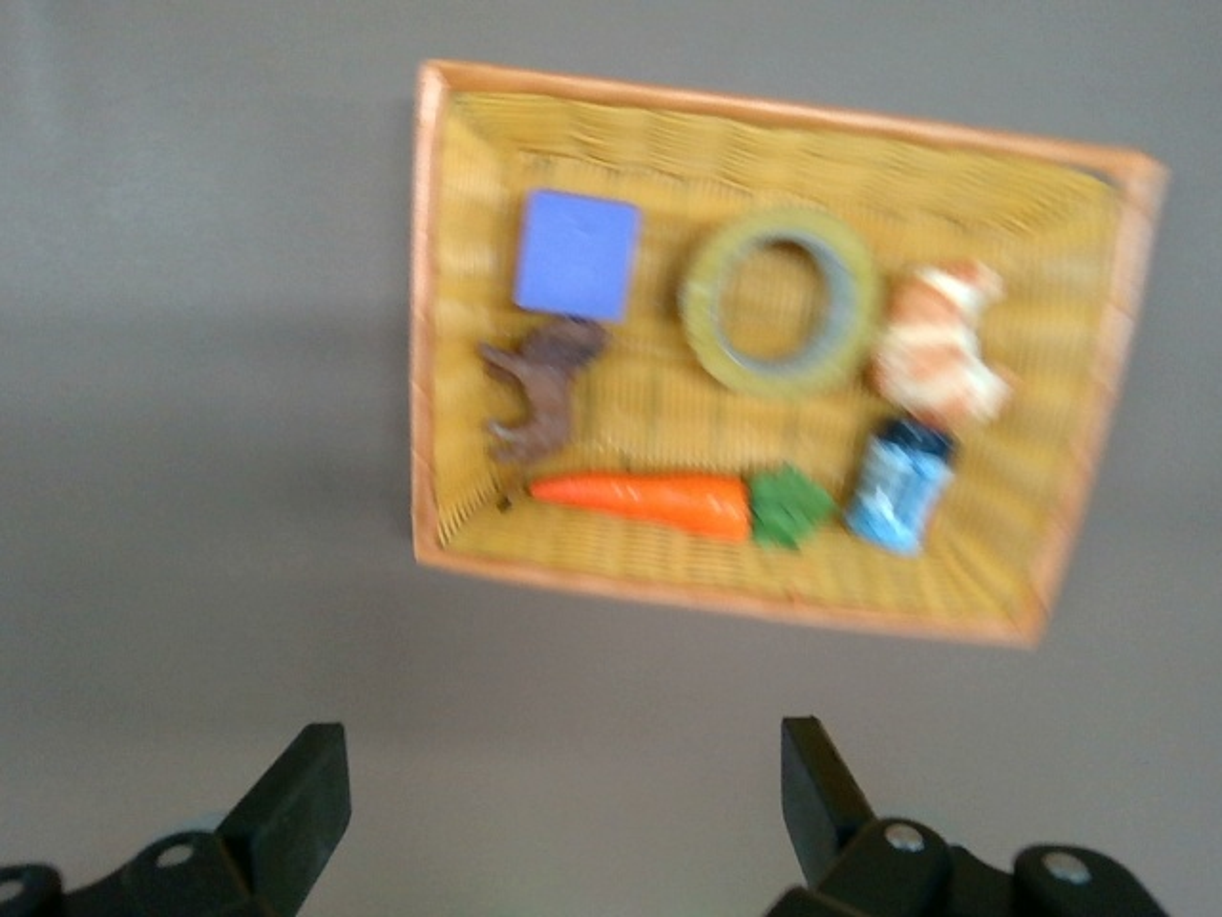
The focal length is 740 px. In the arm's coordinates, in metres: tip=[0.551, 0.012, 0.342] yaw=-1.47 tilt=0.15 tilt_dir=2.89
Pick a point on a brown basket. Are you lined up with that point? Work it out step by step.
Brown basket: pixel (1062, 214)
Going straight down, the gripper lands at: (619, 423)
Gap right in the picture ≈ 0.257 m
Gap up in the picture ≈ 0.126 m
Picture right, in the arm's axes = (cos(yaw), sin(yaw)) = (cos(-1.47), sin(-1.47)) = (0.101, -0.995)
Picture up, in the arm's axes = (-sin(yaw), cos(yaw)) = (0.995, 0.101)
Move = gap right * picture right + gap up * picture up = 0.257 * (0.101, -0.995) + 0.126 * (0.995, 0.101) = (0.151, -0.243) m
Target = tip + move = (0.551, 0.012) + (0.151, -0.243) = (0.702, -0.231) m
Distance to move = sqrt(0.151^2 + (-0.243)^2) = 0.286 m
Lined up (within 0.02 m)? 0.286 >= 0.02, so no
